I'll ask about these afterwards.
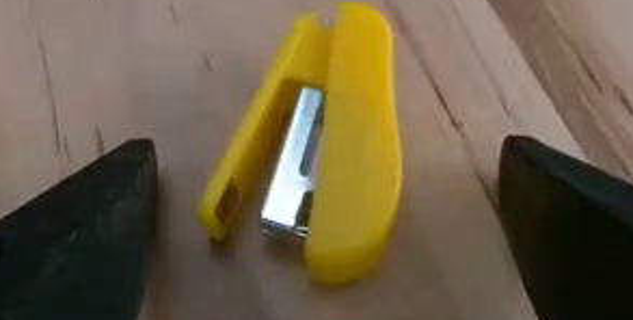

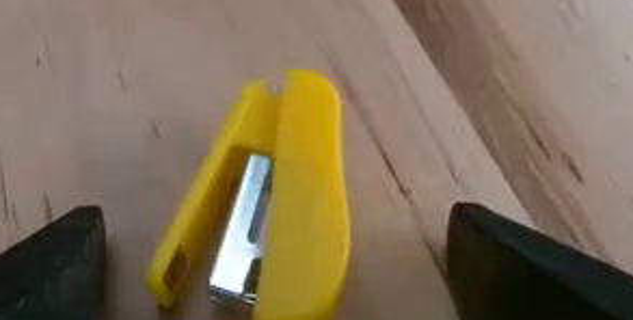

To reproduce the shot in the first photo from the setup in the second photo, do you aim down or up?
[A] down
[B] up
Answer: [A]
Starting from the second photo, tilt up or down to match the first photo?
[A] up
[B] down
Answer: [B]
